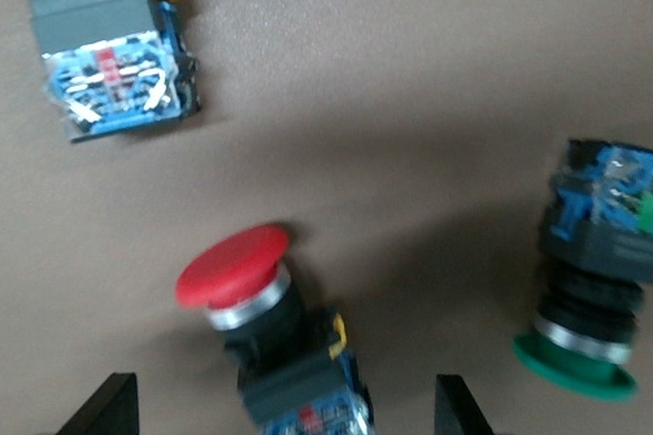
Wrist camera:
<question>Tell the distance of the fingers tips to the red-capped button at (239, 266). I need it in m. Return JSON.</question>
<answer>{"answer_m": 0.044}</answer>
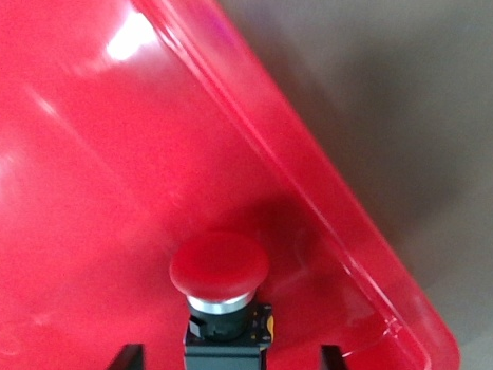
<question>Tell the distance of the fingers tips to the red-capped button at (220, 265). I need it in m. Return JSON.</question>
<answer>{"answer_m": 0.040}</answer>
